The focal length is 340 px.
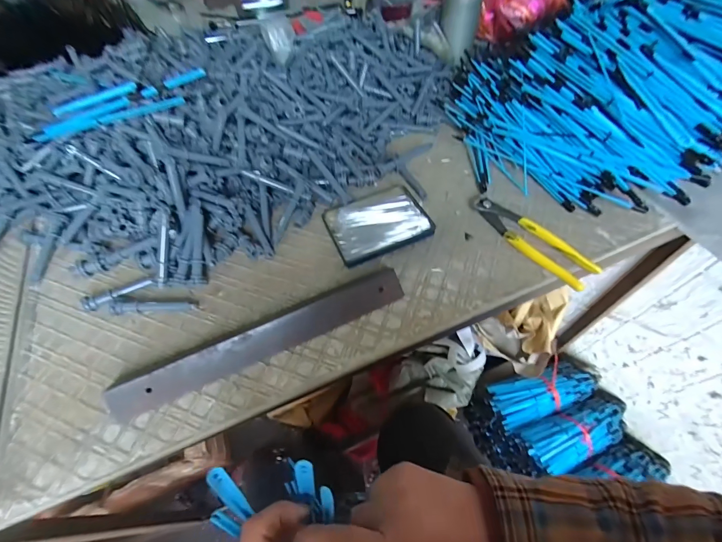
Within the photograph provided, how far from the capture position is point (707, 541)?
0.707 feet

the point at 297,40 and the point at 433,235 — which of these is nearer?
the point at 433,235

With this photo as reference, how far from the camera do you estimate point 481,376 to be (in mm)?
902

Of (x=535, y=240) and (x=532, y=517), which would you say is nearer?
(x=532, y=517)

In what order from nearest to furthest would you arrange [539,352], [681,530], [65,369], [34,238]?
[681,530] → [65,369] → [34,238] → [539,352]

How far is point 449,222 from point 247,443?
0.926m

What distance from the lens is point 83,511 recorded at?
2.397ft

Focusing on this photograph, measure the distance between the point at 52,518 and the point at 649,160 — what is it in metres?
1.263

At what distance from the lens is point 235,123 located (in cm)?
47.9

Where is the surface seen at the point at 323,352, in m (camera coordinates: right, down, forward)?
(-0.041, 0.088, 0.365)

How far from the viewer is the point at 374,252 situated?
435 millimetres

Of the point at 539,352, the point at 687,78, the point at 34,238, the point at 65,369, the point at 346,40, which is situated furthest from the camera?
the point at 539,352

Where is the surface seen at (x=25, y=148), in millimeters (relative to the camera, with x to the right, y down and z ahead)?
(-496, -181, 501)

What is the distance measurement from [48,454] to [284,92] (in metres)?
0.523

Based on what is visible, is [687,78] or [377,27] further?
[377,27]

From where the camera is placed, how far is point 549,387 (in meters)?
0.880

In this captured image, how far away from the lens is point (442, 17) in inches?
23.99

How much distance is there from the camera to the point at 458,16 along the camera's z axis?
1.934 ft

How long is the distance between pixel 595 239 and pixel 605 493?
0.984ft

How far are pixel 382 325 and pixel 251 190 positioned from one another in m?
0.256

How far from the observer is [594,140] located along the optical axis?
1.459 feet

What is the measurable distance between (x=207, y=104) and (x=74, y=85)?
0.898ft

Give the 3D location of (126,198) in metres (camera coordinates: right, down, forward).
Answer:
(-0.304, -0.093, 0.439)
